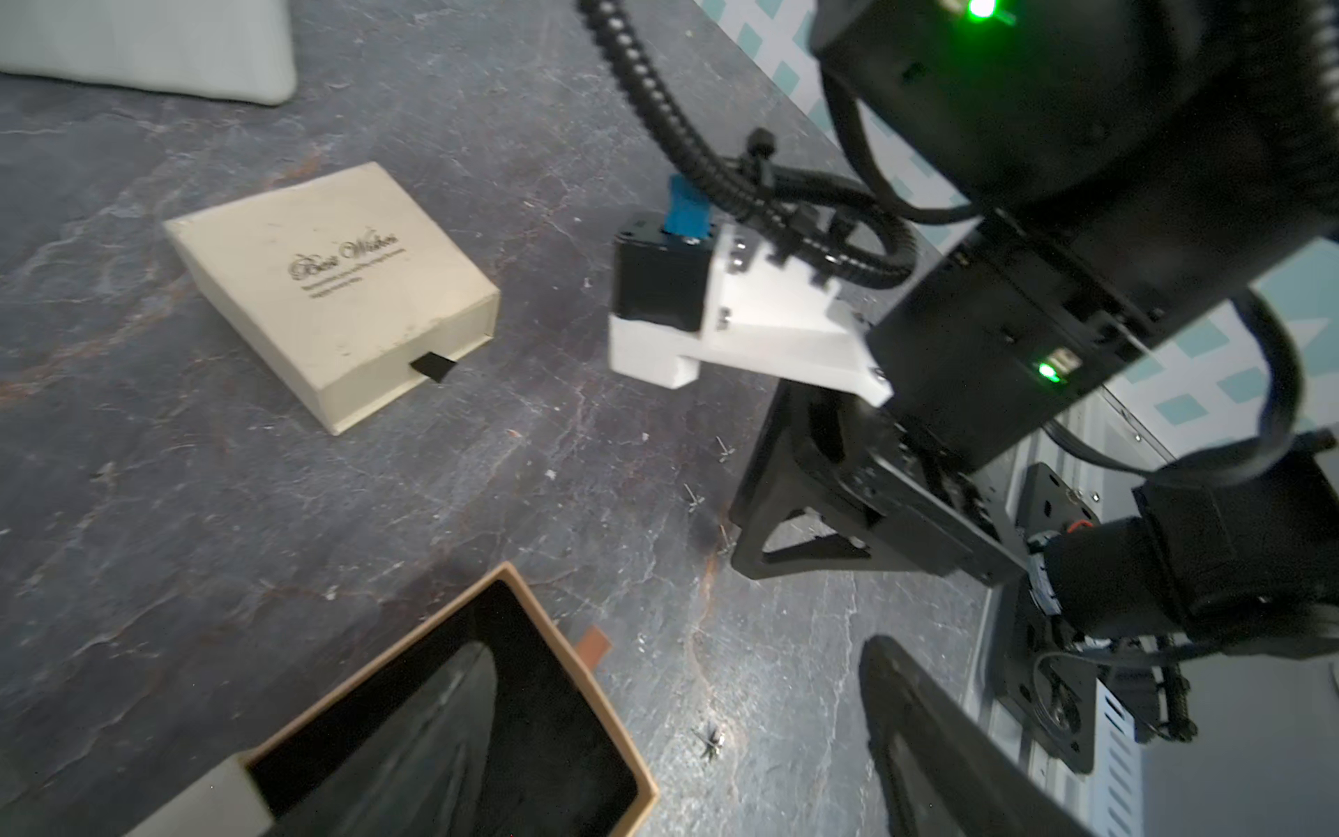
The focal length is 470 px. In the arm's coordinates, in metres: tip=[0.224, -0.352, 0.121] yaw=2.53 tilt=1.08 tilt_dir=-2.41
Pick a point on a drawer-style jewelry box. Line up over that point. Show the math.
Drawer-style jewelry box: pixel (558, 651)
Spot straight below the gripper: (578, 692)
Offset right in the image ≈ -0.008 m
Offset up in the image ≈ 0.011 m
Image right, in the arm's axes = (cos(yaw), sin(yaw)) = (cos(2.53), sin(2.53)) = (-0.819, 0.574)
Image up, in the arm's axes = (-sin(yaw), cos(yaw)) = (-0.574, -0.819)
Move = offset right · image right + offset up · image up = -0.008 · (-0.819, 0.574) + 0.011 · (-0.574, -0.819) = (0.000, -0.014) m
Target = tip + move = (0.224, -0.352) + (0.000, -0.014) = (0.224, -0.366) m
Length of the move = √(0.000² + (-0.014)²) = 0.014 m
Lined up before the move (within 0.02 m)? 0.014 < 0.02, so yes
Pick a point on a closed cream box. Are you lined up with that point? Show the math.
Closed cream box: pixel (340, 291)
Spot straight below the gripper: (578, 692)
Offset right in the image ≈ -0.108 m
Offset up in the image ≈ 0.121 m
Image right, in the arm's axes = (cos(yaw), sin(yaw)) = (cos(2.53), sin(2.53)) = (-0.819, 0.574)
Image up, in the arm's axes = (-sin(yaw), cos(yaw)) = (-0.574, -0.819)
Move = offset right · image right + offset up · image up = -0.108 · (-0.819, 0.574) + 0.121 · (-0.574, -0.819) = (0.019, -0.161) m
Target = tip + move = (0.224, -0.352) + (0.019, -0.161) = (0.243, -0.513) m
Length of the move = √(0.019² + (-0.161)²) = 0.162 m
Lined up (within 0.02 m)? 0.162 ≥ 0.02, so no
